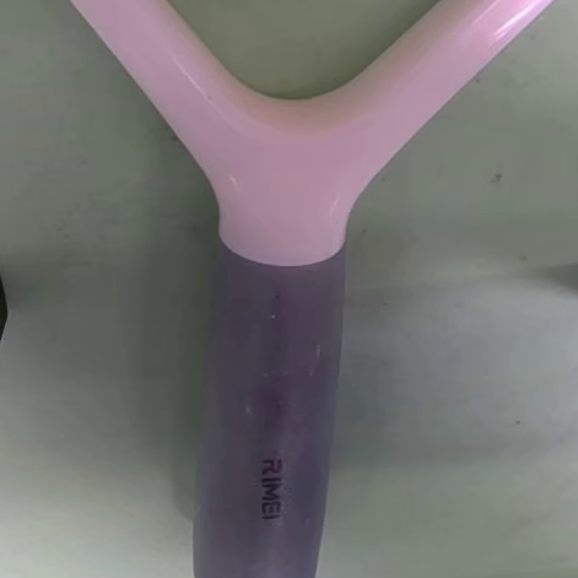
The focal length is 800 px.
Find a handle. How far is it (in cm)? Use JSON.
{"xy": [274, 300], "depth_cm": 10.7}
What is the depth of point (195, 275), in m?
0.12
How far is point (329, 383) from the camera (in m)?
0.12
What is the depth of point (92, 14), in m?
0.09
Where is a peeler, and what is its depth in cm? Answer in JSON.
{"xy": [290, 152], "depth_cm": 9.7}
